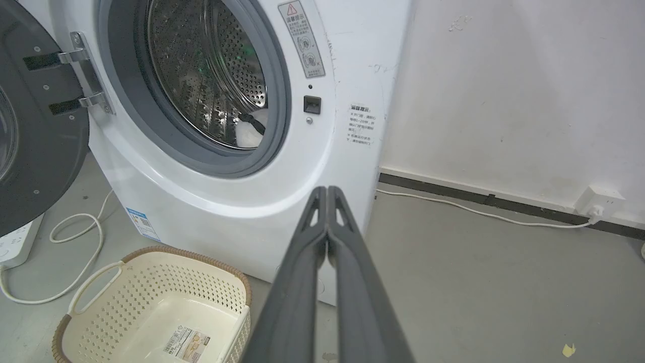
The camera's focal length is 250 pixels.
Operator: Is the surface at (360,97) more distant from the camera than 10 centimeters? Reply YES or NO.
Robot: YES
Operator: the depth at the surface at (284,116)?
Robot: 34.0 centimeters
Operator: Can you tell how far the surface at (127,121) is from the camera?
Robot: 46.5 centimeters
